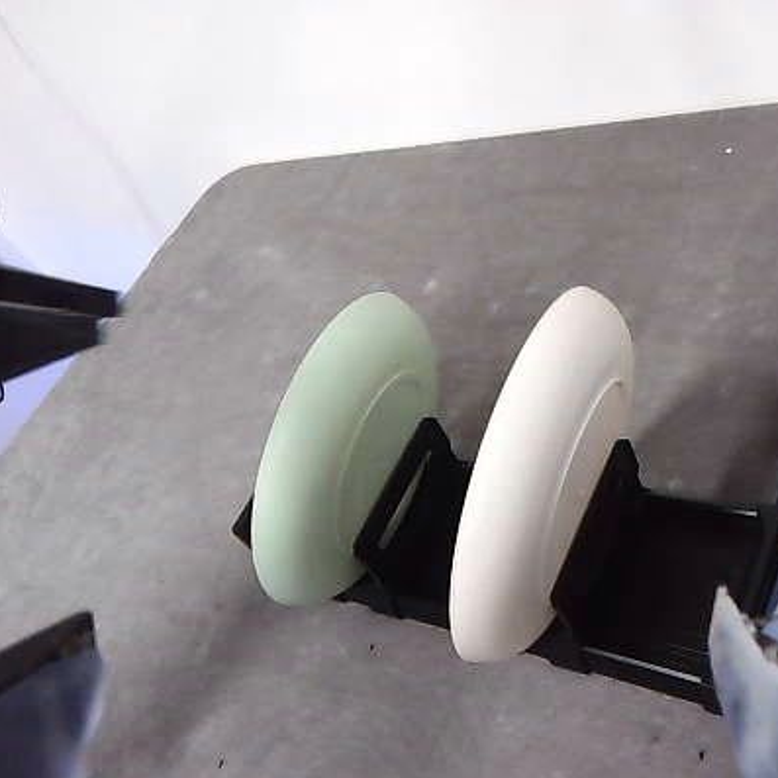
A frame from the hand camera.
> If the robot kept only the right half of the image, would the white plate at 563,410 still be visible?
yes
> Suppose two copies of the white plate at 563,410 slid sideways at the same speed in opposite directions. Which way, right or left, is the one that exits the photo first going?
right
